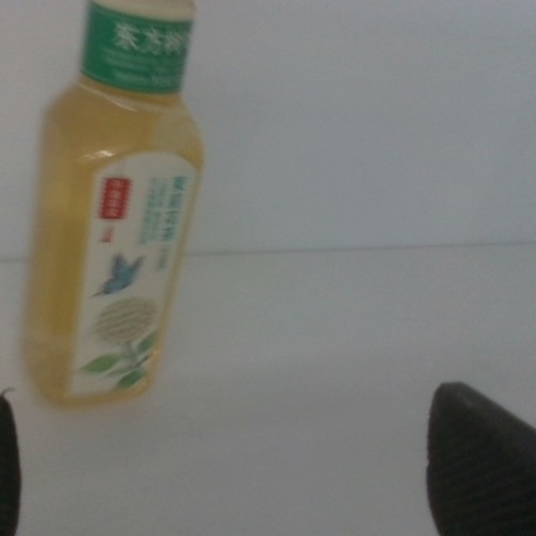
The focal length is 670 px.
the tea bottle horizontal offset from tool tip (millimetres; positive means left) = +36
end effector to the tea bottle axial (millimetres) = 151
